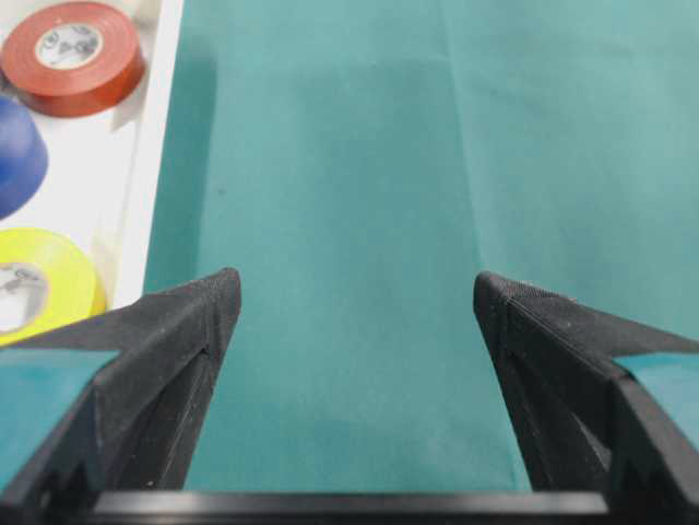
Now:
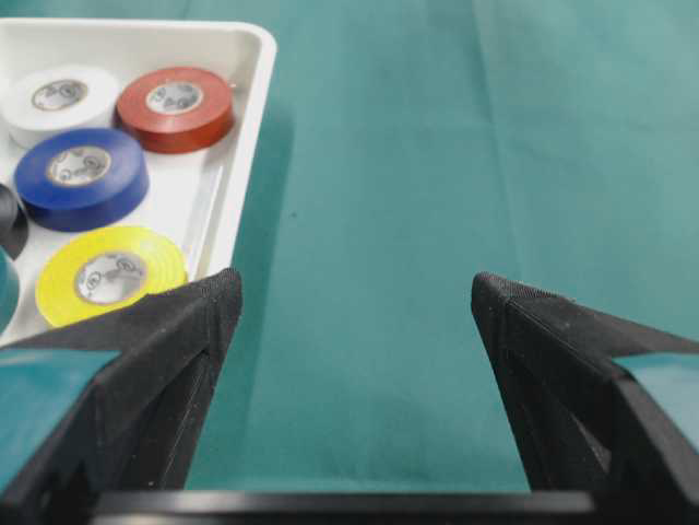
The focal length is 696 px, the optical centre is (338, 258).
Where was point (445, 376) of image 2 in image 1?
[397, 391]
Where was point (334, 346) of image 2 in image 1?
[273, 360]
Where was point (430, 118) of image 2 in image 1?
[376, 51]
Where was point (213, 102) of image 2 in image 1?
[116, 48]
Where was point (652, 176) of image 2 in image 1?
[629, 117]
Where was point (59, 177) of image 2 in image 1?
out of view
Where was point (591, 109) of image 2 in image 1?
[561, 31]
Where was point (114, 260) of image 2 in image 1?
[10, 272]
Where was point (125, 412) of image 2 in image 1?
on the gripper
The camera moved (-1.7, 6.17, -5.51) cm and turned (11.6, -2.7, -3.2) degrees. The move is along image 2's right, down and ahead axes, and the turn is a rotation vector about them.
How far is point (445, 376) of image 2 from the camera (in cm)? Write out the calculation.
In image 1: (397, 391)
Lens distortion: small
With the camera's turn undone = (397, 391) rotated by (-11.6, 2.7, 3.2) degrees = (423, 551)
Disparity in y = 551 - 376 = 175 px
Pixels from centre = 551 - 258 = 293 px
Depth = (focal length · move down - pixels from centre · move ahead) / disparity = (696 · 6.17 - 293 · (-5.51)) / 175 = (4294.32 - (-1614.43)) / 175 = 5908.75 / 175 = 33.8 cm
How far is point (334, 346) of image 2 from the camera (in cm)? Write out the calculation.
In image 1: (273, 360)
Lens distortion: small
With the camera's turn undone = (273, 360) rotated by (-11.6, 2.7, 3.2) degrees = (294, 507)
Disparity in y = 507 - 346 = 161 px
Pixels from centre = 507 - 258 = 249 px
Depth = (focal length · move down - pixels from centre · move ahead) / disparity = (696 · 6.17 - 249 · (-5.51)) / 161 = (4294.32 - (-1371.99)) / 161 = 5666.31 / 161 = 35.2 cm
